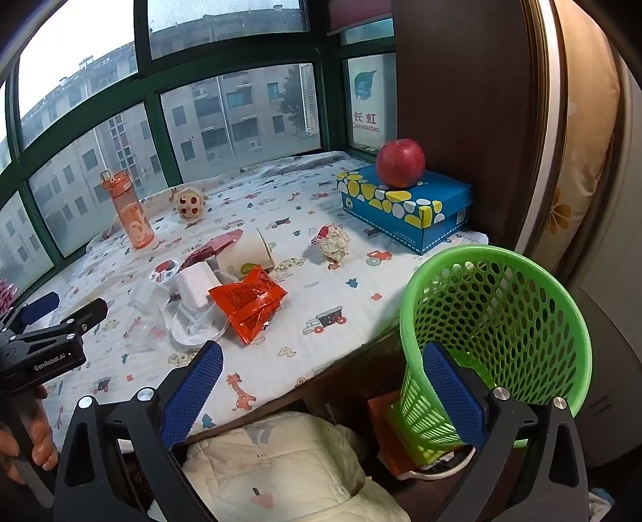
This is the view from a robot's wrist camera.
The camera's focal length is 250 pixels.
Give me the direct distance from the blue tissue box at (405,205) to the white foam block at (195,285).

~0.325 m

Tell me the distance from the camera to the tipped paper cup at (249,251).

~0.368 m

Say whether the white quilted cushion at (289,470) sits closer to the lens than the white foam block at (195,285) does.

yep

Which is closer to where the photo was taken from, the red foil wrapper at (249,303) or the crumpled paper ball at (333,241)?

the red foil wrapper

